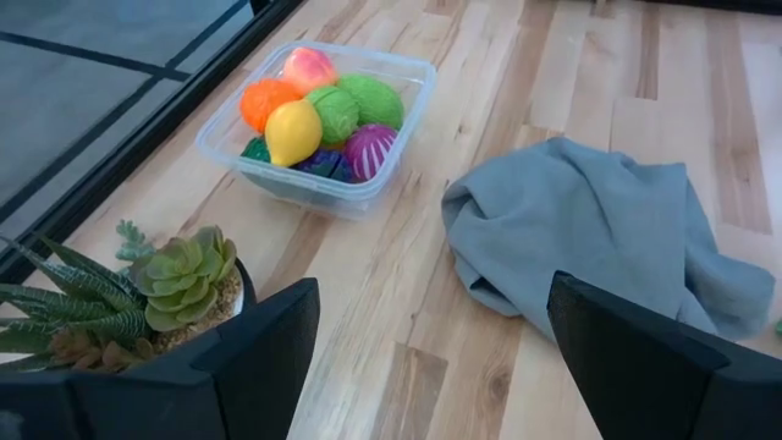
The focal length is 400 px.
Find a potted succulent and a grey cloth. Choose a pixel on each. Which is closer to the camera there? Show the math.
Potted succulent: at (99, 328), depth ≈ 19.9 cm
Grey cloth: at (560, 207), depth ≈ 29.5 cm
Depths: 19.9 < 29.5
Answer: potted succulent
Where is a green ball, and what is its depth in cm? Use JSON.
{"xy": [381, 109], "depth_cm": 36.8}
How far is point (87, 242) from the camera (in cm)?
35.4
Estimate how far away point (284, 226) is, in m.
0.355
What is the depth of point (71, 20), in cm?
235.8
